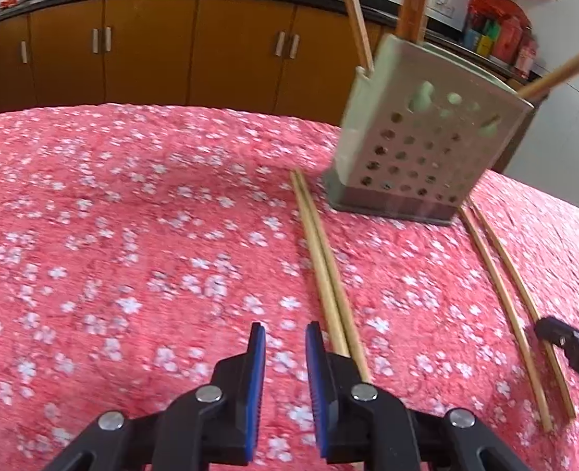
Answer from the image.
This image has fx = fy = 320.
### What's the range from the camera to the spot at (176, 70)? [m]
1.135 metres

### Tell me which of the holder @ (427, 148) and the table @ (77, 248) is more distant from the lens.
The holder

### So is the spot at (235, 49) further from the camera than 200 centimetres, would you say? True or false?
False

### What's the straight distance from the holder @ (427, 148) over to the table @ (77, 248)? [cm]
25.5 centimetres

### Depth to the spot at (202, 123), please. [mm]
313 millimetres

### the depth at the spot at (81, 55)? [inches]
38.0 inches

